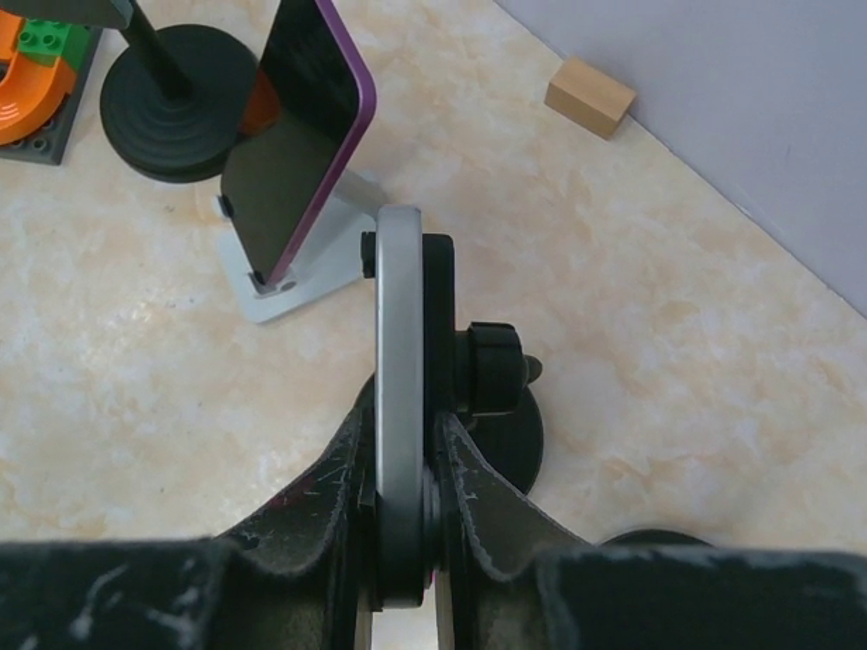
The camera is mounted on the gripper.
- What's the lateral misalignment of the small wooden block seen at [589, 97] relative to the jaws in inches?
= right: 4.2
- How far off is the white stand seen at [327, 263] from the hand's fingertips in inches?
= 9.7
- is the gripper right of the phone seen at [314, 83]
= yes
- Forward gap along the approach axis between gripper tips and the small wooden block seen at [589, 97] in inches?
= 11.2
